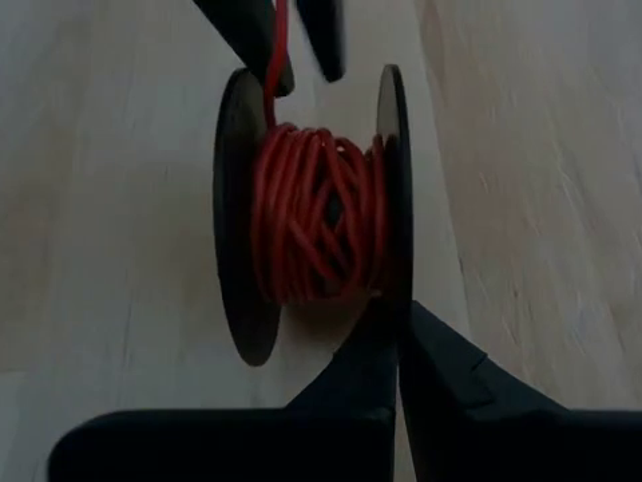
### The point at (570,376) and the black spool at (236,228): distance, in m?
0.099 m.

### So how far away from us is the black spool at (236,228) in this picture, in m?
0.088 m.

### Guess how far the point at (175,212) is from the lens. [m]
0.146 m.

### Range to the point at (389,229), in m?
0.090 m.

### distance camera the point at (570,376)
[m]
0.115 m.

